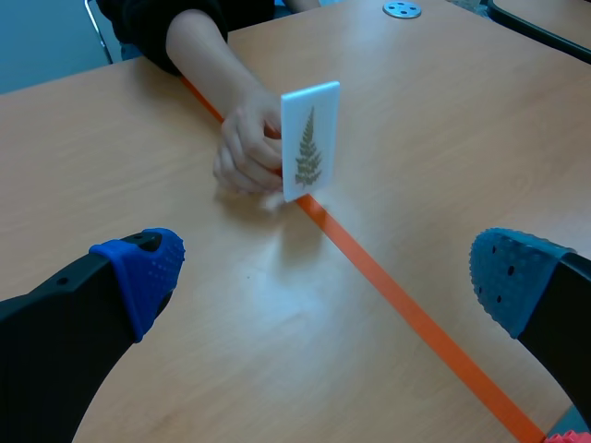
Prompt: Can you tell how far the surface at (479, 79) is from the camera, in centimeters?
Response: Roughly 53.7cm

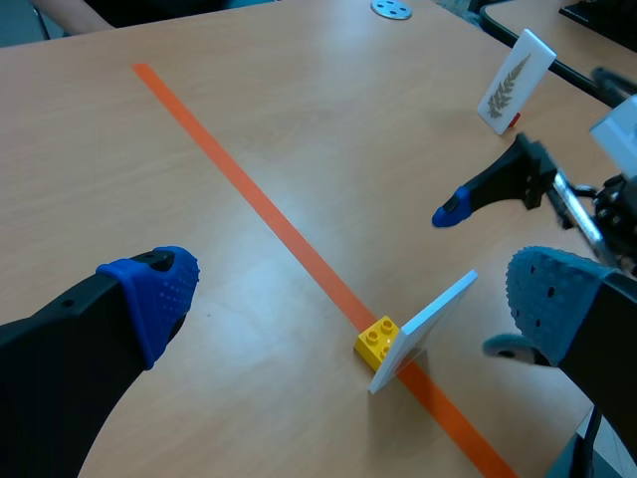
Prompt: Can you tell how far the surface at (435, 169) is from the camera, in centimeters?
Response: Roughly 44.1cm

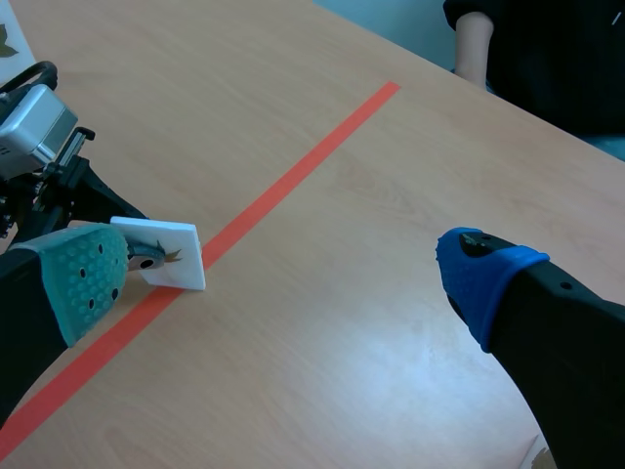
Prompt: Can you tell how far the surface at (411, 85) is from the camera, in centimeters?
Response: Roughly 56.1cm

